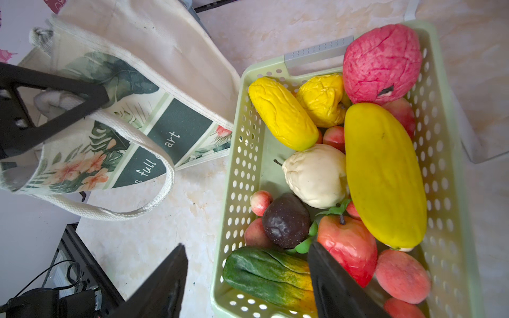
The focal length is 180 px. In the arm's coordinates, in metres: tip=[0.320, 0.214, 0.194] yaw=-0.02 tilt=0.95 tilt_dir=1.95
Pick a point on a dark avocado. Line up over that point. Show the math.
Dark avocado: pixel (285, 220)
Where the gripper would land: (300, 238)
Error right in the picture: about -0.012 m
Error up in the picture: about 0.018 m
Picture right, in the arm's axes = (cos(yaw), sin(yaw)) = (cos(-0.02), sin(-0.02)) = (1.000, -0.020)
Picture up, in the arm's axes = (-sin(yaw), cos(yaw)) = (0.020, 1.000)
Move = error right * picture right + error up * picture up = -0.012 * (1.000, -0.020) + 0.018 * (0.020, 1.000) = (-0.012, 0.018) m
New position = tip + move = (0.320, 0.214) + (-0.012, 0.018) = (0.308, 0.232) m
Length of the move = sqrt((-0.012)^2 + 0.018^2) = 0.022 m
Already lined up (within 0.02 m)? 0.022 >= 0.02, so no
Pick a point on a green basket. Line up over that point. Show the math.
Green basket: pixel (446, 251)
Where the gripper would land: (300, 238)
Error right in the picture: about 0.115 m
Error up in the picture: about -0.007 m
Picture right, in the arm's axes = (cos(yaw), sin(yaw)) = (cos(-0.02), sin(-0.02)) = (1.000, -0.020)
Picture up, in the arm's axes = (-sin(yaw), cos(yaw)) = (0.020, 1.000)
Move = error right * picture right + error up * picture up = 0.115 * (1.000, -0.020) + (-0.007) * (0.020, 1.000) = (0.115, -0.009) m
New position = tip + move = (0.320, 0.214) + (0.115, -0.009) = (0.435, 0.205) m
Length of the move = sqrt(0.115^2 + (-0.009)^2) = 0.115 m
Already lined up (within 0.02 m)? 0.115 >= 0.02, so no
